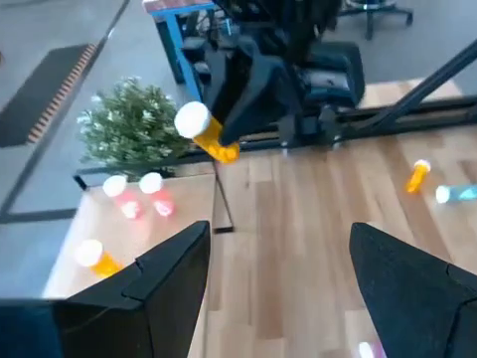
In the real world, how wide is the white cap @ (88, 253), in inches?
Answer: 1.1 in.
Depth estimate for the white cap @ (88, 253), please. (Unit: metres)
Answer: 0.327 m.
